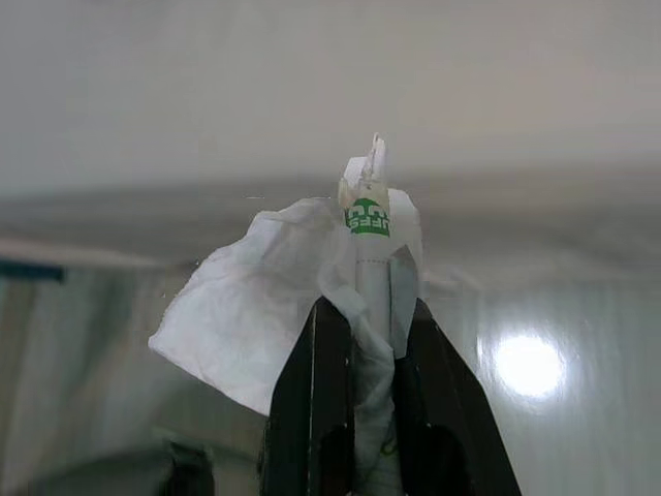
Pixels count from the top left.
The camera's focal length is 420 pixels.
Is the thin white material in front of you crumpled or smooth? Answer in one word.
Crumpled
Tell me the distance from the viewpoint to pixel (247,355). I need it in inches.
4.2 inches.
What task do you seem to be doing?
I seem to be picking up or carrying a piece of crumpled white litter.
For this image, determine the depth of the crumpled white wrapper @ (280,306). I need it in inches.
4.3 inches.
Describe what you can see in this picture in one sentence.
Two black gripper fingers hold a crumpled, thin white piece of material and a narrow white tube-like part with a green printed band, above a blurry, shiny grey surface with a bright reflection.
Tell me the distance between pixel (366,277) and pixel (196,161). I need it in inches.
9.6 inches.
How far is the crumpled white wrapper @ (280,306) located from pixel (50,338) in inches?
38.3 inches.
